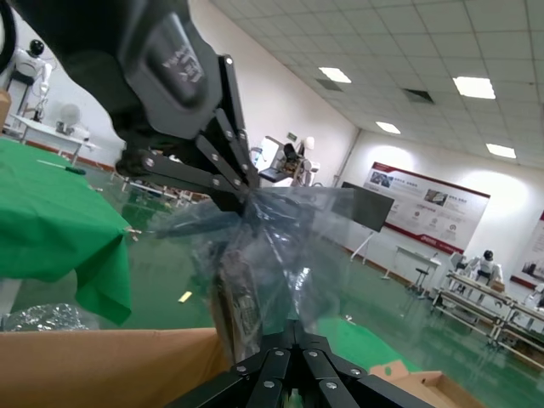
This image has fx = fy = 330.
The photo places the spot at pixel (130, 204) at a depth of 461 cm.
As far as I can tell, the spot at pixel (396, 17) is 448 cm from the camera.
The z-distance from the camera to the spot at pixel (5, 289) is 112 cm.
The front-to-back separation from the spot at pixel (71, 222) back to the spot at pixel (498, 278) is 496 cm.
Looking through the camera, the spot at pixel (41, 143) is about 514 cm away.
